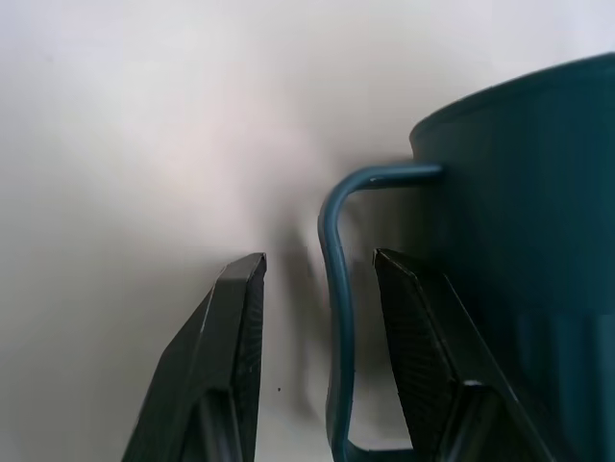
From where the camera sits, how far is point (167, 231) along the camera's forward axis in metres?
0.097

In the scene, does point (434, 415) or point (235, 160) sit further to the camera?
point (235, 160)

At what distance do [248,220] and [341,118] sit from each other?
0.040m

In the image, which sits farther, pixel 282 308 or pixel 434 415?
pixel 282 308

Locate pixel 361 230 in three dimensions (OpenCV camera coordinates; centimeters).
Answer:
(1.5, 0.0, 9.6)

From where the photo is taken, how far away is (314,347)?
10.2cm

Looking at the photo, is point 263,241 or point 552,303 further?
point 263,241

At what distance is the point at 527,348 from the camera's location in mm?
65

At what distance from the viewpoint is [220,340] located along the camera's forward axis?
0.210 ft

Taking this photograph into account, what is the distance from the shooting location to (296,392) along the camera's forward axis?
9.9 centimetres

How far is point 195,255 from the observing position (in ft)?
0.323

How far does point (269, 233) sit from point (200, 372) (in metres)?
0.049

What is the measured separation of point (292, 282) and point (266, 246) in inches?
0.47

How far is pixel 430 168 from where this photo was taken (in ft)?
0.261

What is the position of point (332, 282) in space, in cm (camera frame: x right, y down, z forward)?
(0.6, 1.1, 8.1)

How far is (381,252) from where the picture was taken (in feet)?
0.296

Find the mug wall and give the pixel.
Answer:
[519,250]
